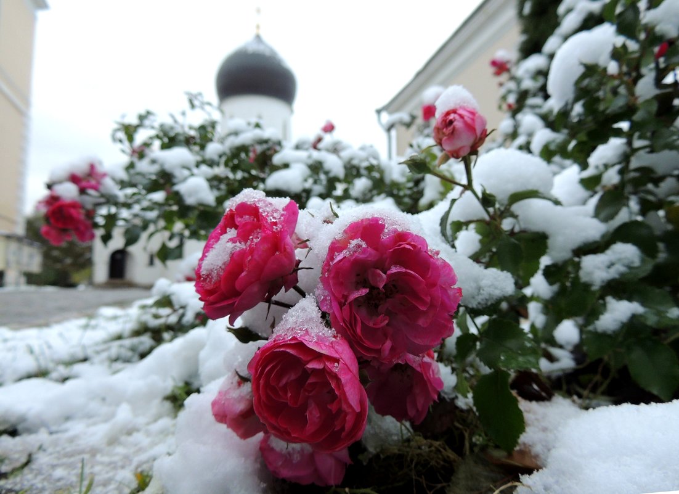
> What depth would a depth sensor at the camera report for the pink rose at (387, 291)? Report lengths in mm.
242
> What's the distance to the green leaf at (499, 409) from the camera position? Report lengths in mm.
259
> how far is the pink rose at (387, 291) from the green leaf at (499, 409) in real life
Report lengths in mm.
94
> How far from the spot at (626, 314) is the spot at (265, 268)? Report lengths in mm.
221
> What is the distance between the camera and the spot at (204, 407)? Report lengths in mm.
276
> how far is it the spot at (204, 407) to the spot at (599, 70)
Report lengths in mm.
338
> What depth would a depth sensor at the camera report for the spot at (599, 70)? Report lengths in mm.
322
